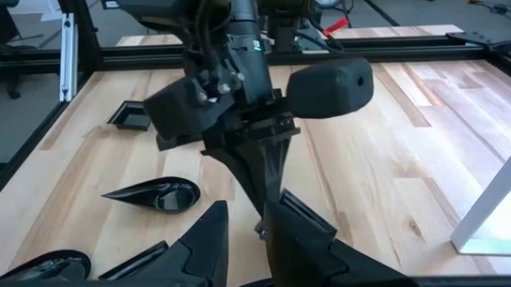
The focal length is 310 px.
How far left or right should I steer the arm to line up with the white stand @ (468, 246)? Right 20.7 cm
How far must you still advance to be level with the white stand @ (468, 246)? 13.3 cm
